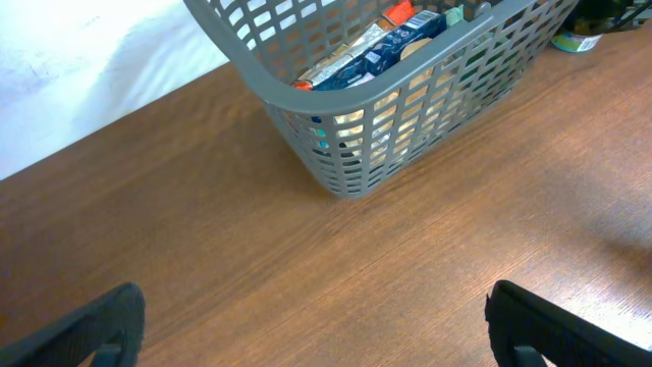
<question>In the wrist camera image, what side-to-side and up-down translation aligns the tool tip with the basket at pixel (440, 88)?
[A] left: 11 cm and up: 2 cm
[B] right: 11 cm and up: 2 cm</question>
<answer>B</answer>
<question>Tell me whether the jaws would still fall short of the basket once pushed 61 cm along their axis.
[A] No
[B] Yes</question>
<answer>A</answer>
